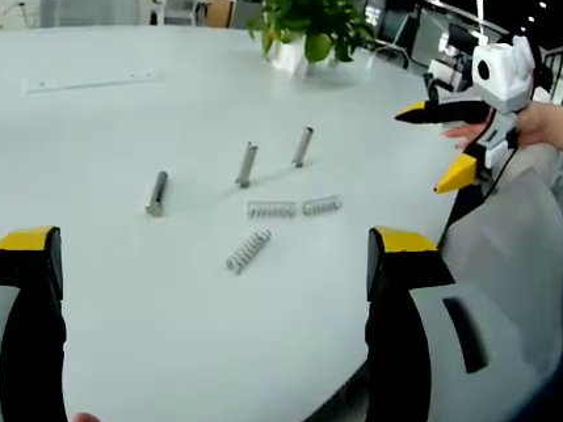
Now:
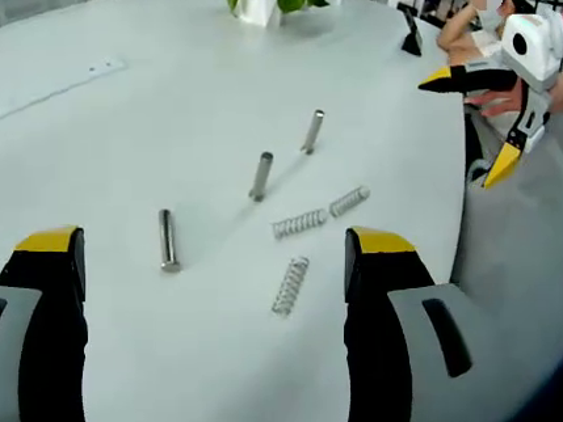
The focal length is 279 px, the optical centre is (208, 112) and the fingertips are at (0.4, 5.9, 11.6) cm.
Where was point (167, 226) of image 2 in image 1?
[162, 182]
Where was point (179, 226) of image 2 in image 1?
[171, 187]
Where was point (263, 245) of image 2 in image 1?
[235, 216]
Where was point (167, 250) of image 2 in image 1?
[156, 198]
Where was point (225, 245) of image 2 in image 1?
[204, 208]
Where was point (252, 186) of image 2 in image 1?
[239, 174]
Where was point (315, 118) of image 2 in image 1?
[305, 134]
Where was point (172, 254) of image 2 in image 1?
[160, 202]
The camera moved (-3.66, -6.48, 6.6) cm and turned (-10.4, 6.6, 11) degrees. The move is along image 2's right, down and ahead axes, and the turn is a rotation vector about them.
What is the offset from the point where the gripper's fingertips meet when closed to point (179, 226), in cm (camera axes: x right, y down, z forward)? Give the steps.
Same point in image 1: (171, 187)
Lens distortion: small
Without the rotation = (171, 187) rotated by (10.4, -6.6, -11) degrees = (150, 144)
Parallax in y = 144 - 226 = -82 px
Pixels from centre = 144 - 112 = 32 px
Depth = (focal length * move down - pixels from centre * move ahead) / parallax = (279 * (-6.48) - 32 * 6.6) / (-82) = (-1807.92 - 211.2) / (-82) = -2019.12 / (-82) = 24.6 cm
Right of the camera ≈ -2.8 cm
Down from the camera ≈ 10.7 cm
From the fingertips = (right, down, depth) - fingertips = (-2.8, 10.7, 24.6) - (0.4, 5.9, 11.6) = (-3.2, 4.8, 13.0) cm
Between the fingers? no
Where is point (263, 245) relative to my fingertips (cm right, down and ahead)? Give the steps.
Same point in image 1: (235, 216)
Lens distortion: too large to triangulate
Estimated depth ≈ 22.2 cm
Right of the camera ≈ 4.8 cm
Down from the camera ≈ 11.7 cm
From the fingertips = (right, down, depth) - fingertips = (4.8, 11.7, 22.2) - (0.4, 5.9, 11.6) = (4.4, 5.8, 10.6) cm
Between the fingers? no
